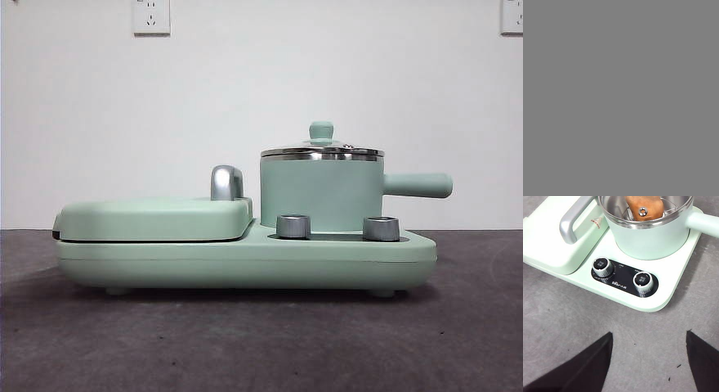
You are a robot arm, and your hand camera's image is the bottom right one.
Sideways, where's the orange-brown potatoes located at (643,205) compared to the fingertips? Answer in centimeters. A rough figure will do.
1 cm left
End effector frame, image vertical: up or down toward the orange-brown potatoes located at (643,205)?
up
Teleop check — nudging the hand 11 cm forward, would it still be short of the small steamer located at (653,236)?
yes
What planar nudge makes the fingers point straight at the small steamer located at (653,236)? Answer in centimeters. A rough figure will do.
1 cm right; 5 cm up
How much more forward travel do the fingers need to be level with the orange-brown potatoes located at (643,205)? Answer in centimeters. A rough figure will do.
23 cm
